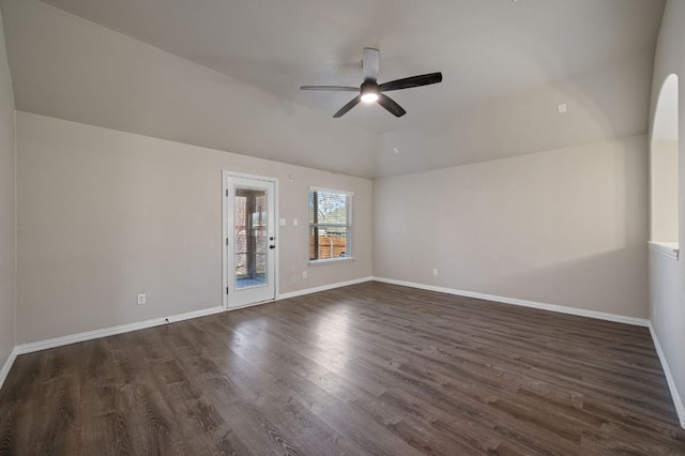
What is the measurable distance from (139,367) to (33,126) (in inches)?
110

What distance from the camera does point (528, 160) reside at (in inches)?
185

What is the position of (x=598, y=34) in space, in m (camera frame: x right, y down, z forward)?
(2.41, -1.81, 2.69)

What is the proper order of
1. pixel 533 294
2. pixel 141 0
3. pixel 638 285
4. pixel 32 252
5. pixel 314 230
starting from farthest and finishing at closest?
1. pixel 314 230
2. pixel 533 294
3. pixel 638 285
4. pixel 32 252
5. pixel 141 0

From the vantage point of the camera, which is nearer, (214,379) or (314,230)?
(214,379)

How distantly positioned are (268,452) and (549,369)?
97.9 inches

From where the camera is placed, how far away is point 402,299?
5168 mm

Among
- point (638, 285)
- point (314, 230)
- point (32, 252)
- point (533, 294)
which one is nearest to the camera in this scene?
point (32, 252)

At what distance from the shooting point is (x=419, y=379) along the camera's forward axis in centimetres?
243

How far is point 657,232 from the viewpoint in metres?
3.49

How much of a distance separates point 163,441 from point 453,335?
2.94 meters

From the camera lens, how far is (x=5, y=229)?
2568mm

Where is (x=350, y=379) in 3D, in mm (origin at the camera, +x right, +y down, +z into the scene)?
(68, 1283, 2426)

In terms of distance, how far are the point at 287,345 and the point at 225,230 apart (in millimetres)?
2218

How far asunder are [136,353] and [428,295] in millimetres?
4497

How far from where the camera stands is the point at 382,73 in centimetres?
332

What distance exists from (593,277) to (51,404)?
6091 millimetres

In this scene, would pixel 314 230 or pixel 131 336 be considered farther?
pixel 314 230

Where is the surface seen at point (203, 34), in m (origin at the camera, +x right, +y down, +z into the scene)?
(-1.30, -1.82, 2.69)

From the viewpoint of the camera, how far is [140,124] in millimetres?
3590

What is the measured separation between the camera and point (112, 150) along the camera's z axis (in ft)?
11.6

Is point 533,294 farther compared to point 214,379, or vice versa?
point 533,294

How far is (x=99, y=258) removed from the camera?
342cm
